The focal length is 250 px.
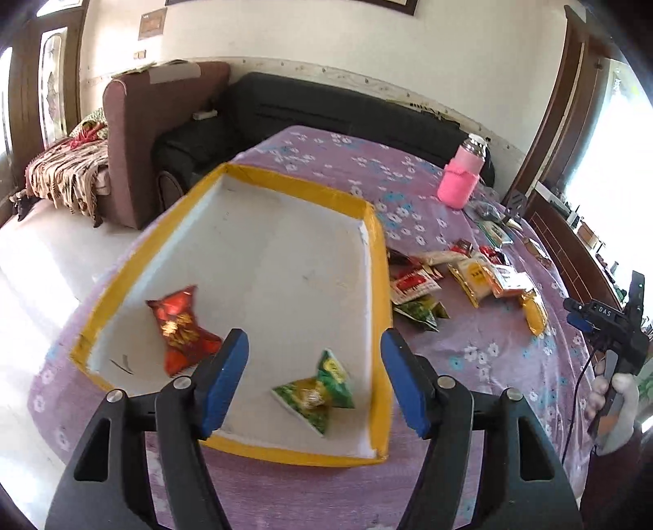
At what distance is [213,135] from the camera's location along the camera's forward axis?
3.931 ft

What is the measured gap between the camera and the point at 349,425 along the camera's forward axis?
0.169 metres

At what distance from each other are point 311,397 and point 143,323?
15.4 centimetres

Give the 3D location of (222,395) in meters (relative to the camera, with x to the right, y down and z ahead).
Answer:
(-0.032, 0.044, 0.074)

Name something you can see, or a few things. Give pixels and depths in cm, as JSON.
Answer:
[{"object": "red snack packet", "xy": [180, 330], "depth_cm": 15.9}, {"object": "pink-sleeved bottle", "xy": [461, 175], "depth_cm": 46.6}, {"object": "cloth", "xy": [490, 359], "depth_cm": 24.6}]

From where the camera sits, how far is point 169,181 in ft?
3.708

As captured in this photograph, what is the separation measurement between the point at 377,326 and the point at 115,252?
1.478 m

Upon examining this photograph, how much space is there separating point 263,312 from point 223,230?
0.394ft

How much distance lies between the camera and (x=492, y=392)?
21.2 cm

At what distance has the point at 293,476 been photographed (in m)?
0.131

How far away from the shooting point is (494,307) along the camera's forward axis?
1.043 feet

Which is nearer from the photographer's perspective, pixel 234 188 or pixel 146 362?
pixel 146 362

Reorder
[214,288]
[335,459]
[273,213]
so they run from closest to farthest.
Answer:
[335,459], [214,288], [273,213]

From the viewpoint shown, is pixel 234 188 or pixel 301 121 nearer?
pixel 234 188

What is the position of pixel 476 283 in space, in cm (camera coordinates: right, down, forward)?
(24.0, 2.3, 31.7)

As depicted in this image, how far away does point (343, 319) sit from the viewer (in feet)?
0.794

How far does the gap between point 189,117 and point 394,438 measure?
1.682m

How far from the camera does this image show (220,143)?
1.229 metres
